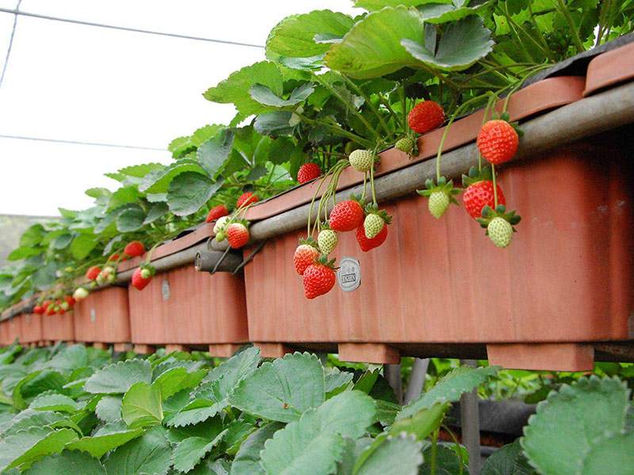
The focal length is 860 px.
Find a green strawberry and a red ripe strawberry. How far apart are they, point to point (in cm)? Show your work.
Green strawberry: at (440, 195), depth ≈ 67.2 cm
Red ripe strawberry: at (498, 141), depth ≈ 63.8 cm
Offset in the image plane ≈ 5.4 cm
Depth offset = 67.2 − 63.8 = 3.4 cm
Distance = √(offset in the image plane² + depth offset²) = √(5.4² + 3.4²) = 6.4 cm
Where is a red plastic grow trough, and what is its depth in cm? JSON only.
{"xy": [189, 304], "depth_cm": 136.9}
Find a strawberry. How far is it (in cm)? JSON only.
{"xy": [479, 191], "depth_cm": 65.7}
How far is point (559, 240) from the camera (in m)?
0.666
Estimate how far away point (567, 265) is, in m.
0.662
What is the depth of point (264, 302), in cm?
107.8
